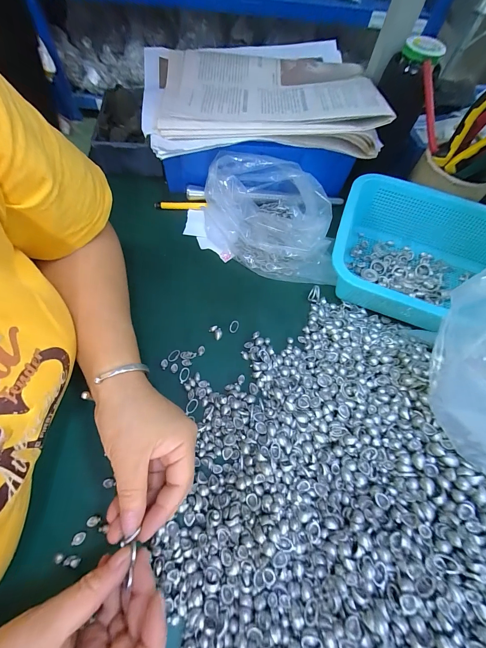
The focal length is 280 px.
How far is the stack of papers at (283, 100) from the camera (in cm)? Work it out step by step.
Endpoints: (143, 113), (393, 111)
True span ~ 34.4 cm
Apparent span = sqrt((393 - 143)**2 + (113 - 111)**2) = 250 px
Depth = focal length * true span / apparent span = 280 * 34.4 / 250 = 38.5 cm
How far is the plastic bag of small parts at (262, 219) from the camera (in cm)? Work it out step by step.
Endpoints: (269, 157), (269, 279)
True span ~ 16.2 cm
Apparent span = 279 - 157 = 122 px
Depth = focal length * true span / apparent span = 280 * 16.2 / 122 = 37.2 cm
